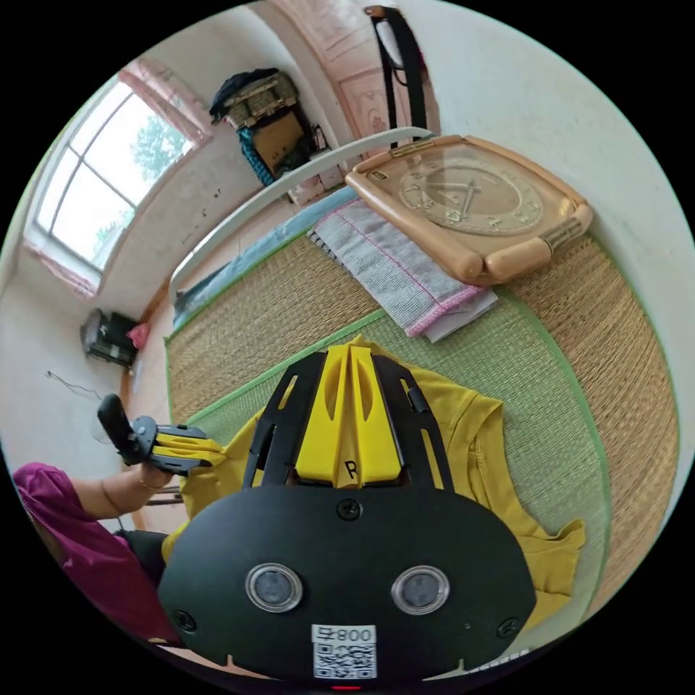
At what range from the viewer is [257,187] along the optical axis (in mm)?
1678

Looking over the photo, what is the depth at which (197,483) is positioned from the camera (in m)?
0.287

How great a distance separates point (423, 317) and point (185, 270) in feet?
1.998

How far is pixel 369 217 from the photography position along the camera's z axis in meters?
0.321

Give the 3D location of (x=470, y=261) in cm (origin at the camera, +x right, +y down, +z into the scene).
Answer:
(12.6, -9.6, 17.5)

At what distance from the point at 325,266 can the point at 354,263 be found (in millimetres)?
73

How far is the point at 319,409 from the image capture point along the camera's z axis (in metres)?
0.078

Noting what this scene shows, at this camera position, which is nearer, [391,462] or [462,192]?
[391,462]

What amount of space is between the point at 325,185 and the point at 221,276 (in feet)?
5.145

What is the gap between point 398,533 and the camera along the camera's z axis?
3.9 cm

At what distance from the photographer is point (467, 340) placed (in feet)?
0.728

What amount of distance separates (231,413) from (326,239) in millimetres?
358

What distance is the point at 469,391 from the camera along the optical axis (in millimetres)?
194

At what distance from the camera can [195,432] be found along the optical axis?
0.881 feet

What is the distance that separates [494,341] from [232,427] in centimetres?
42.0

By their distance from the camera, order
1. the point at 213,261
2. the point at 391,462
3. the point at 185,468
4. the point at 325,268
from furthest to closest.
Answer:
the point at 213,261 → the point at 325,268 → the point at 185,468 → the point at 391,462

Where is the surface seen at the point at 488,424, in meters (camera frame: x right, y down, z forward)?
(0.151, 0.077, 0.183)

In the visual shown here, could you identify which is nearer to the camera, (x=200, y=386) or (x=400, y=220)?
(x=400, y=220)

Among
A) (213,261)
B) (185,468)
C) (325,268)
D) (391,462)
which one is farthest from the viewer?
(213,261)

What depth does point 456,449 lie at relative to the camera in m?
0.186

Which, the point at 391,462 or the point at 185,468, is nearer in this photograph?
the point at 391,462

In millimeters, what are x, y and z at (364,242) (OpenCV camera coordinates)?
(23, -180, 299)

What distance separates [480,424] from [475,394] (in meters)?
0.034
